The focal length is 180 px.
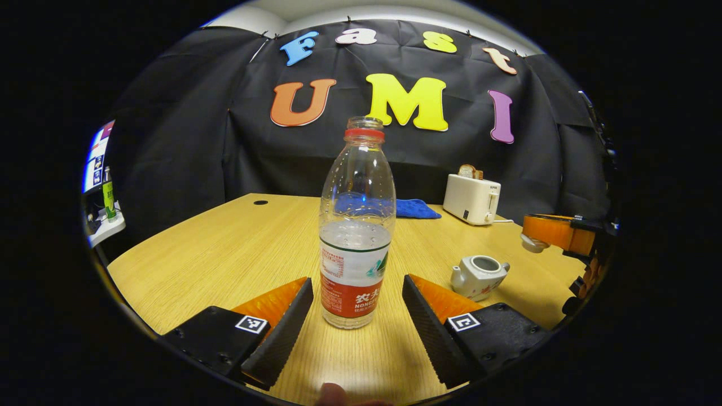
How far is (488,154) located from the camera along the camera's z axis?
58.2 centimetres

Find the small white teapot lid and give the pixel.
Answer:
(531, 243)

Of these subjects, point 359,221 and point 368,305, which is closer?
point 359,221

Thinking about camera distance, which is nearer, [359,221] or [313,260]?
[359,221]

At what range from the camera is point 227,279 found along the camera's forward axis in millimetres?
174

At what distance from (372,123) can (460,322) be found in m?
0.144

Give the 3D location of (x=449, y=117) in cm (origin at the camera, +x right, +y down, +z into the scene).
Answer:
(34.5, -39.3, 55.2)

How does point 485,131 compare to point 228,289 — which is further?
point 485,131

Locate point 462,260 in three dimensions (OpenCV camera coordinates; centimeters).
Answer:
(12.7, 7.6, 19.0)

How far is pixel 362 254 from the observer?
11.3cm

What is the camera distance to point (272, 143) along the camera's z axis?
632mm

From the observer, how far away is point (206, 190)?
578 millimetres

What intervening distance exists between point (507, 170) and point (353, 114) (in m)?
0.717

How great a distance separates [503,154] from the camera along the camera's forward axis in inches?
22.69

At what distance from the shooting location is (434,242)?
13.82 inches

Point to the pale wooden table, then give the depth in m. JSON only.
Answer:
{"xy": [225, 248], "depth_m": 0.247}

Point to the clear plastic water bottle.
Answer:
(355, 225)

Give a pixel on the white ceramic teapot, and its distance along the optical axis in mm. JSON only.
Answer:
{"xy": [478, 276], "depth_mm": 156}

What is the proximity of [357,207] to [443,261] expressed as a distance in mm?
245

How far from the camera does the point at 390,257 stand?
281 millimetres

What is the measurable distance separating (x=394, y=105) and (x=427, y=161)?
27.3 centimetres
